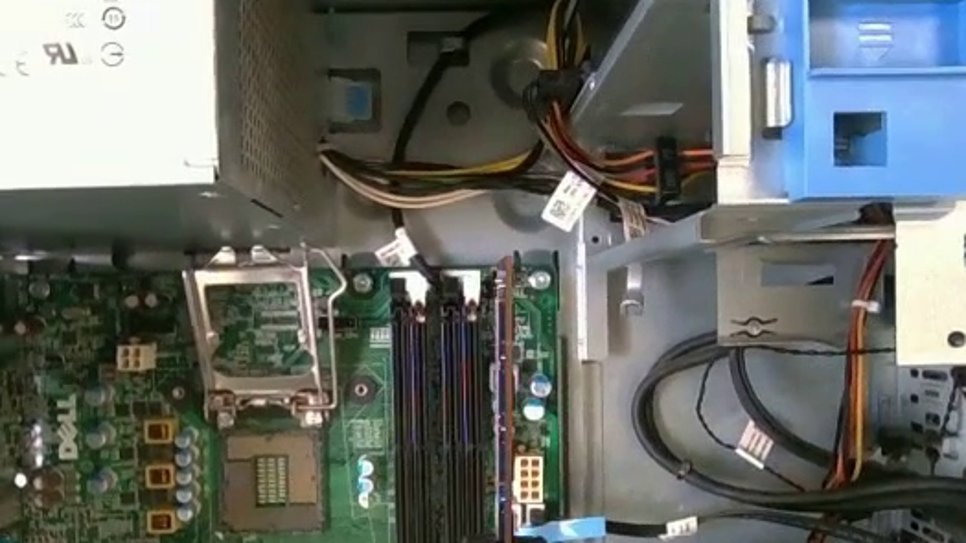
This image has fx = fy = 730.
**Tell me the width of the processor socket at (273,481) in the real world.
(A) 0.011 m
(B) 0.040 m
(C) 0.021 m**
(B) 0.040 m

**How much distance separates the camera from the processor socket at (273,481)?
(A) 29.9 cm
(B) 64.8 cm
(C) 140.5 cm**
(A) 29.9 cm

